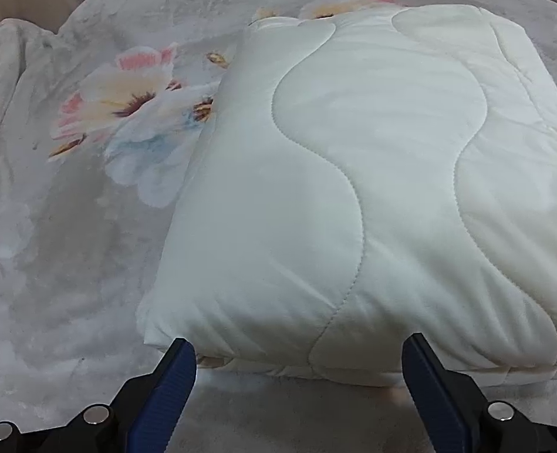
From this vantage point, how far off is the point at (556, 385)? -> 6.2 in.
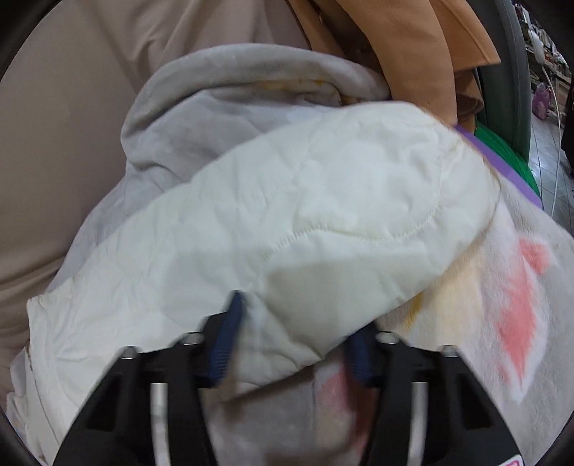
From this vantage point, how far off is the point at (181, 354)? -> 2.7 in.
